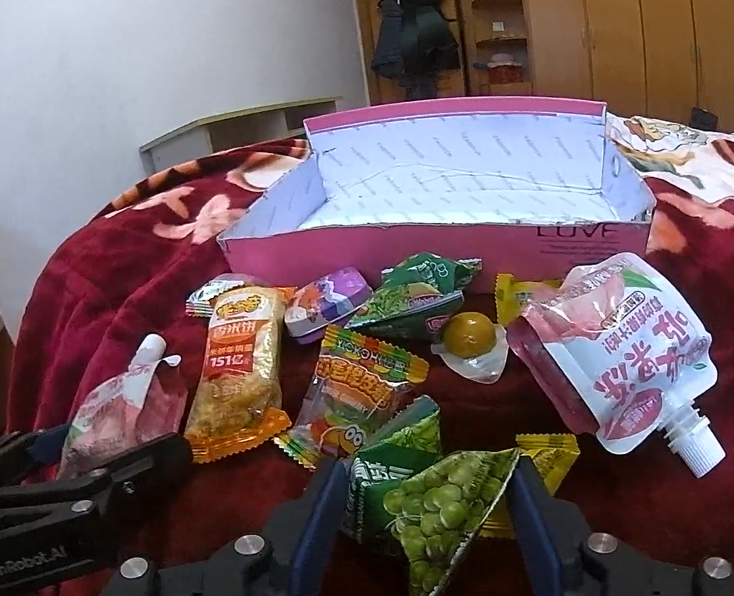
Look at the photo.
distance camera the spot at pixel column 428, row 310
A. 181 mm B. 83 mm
A. 181 mm
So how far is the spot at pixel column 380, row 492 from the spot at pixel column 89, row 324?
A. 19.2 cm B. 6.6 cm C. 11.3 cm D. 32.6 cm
D. 32.6 cm
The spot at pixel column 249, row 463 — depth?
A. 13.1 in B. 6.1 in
B. 6.1 in
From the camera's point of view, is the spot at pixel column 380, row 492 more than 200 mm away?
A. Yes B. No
B. No
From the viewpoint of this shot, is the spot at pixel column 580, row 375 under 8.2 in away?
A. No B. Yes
B. Yes
